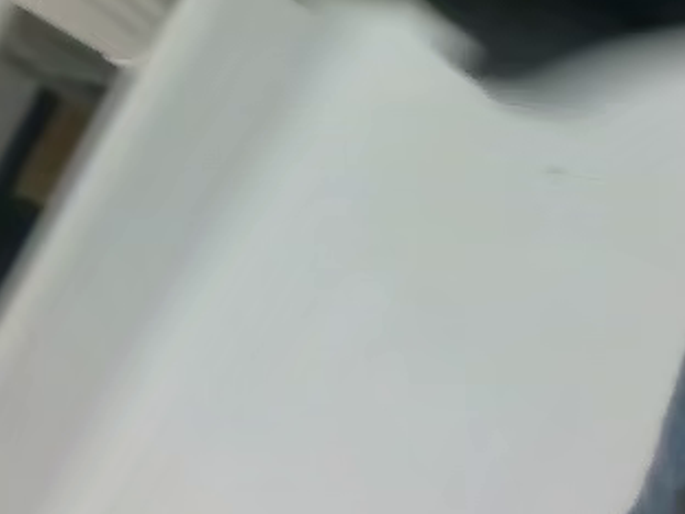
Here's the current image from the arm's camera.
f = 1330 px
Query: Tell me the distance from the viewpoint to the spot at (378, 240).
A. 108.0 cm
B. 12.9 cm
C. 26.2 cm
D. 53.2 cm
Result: D.
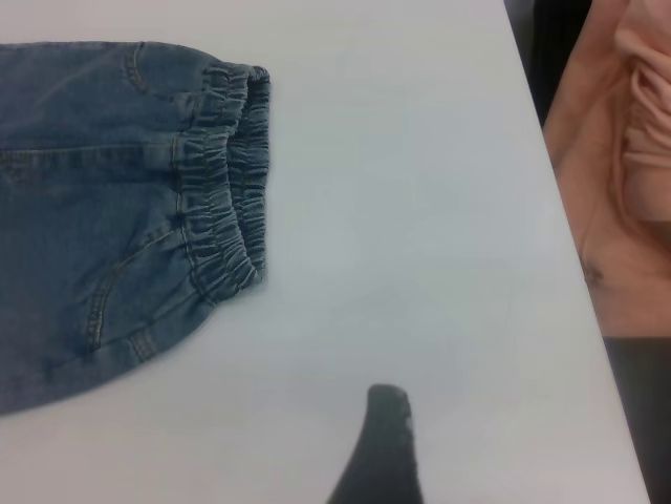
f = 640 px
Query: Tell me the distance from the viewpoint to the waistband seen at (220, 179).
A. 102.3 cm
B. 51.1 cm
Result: B.
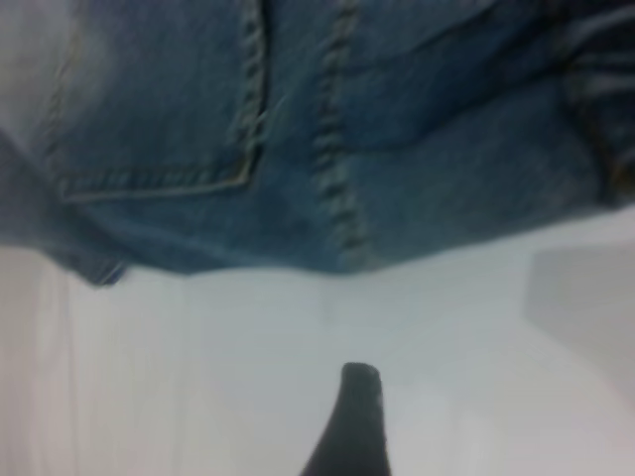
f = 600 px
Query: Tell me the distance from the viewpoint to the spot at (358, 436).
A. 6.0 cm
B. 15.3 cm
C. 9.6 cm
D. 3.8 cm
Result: C.
